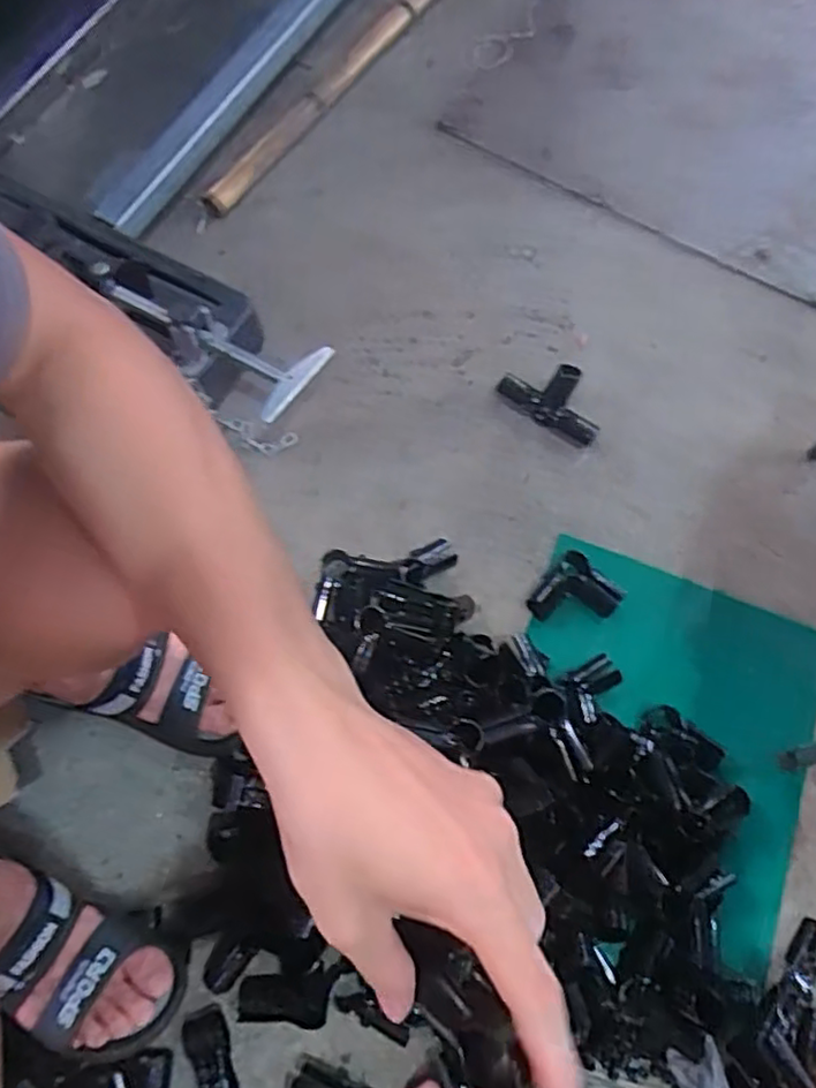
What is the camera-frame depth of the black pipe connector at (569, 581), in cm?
80.5
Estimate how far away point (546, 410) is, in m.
0.84
